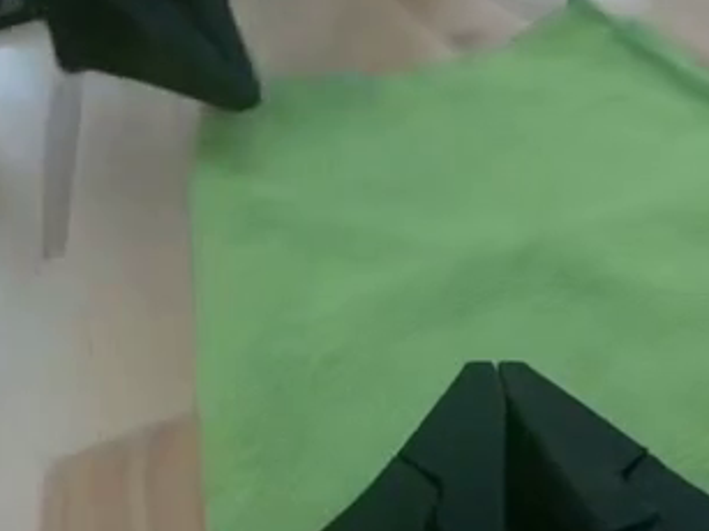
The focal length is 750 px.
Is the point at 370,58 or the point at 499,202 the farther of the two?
the point at 370,58

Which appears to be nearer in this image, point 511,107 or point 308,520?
point 308,520

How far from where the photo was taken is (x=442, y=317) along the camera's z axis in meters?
0.20

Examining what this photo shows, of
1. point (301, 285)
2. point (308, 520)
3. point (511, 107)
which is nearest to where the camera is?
point (308, 520)

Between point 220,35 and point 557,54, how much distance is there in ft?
0.50

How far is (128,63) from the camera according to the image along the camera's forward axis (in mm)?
278

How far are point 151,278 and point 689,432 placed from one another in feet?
0.55

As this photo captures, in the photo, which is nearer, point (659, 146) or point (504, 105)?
point (659, 146)

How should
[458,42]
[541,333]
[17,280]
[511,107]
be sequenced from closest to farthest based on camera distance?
[541,333]
[17,280]
[511,107]
[458,42]

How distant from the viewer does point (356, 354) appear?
198mm

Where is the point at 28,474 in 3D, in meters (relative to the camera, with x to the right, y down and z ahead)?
(-0.078, 0.050, 0.187)

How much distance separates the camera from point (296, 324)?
8.39 inches

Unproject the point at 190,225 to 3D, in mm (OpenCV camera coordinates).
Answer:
(-57, -14, 271)

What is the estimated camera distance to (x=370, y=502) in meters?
0.07

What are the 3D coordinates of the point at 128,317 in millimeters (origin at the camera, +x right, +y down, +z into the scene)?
(-67, 16, 232)

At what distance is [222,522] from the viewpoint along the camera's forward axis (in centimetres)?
16.3

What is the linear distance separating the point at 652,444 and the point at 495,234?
0.09m

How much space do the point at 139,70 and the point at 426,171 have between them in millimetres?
110

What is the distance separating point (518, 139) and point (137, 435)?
0.17 metres

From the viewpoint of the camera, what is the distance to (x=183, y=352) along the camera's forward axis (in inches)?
8.39

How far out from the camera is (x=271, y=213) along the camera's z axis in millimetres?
266

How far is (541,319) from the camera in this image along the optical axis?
193 millimetres

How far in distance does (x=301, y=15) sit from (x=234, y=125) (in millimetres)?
150
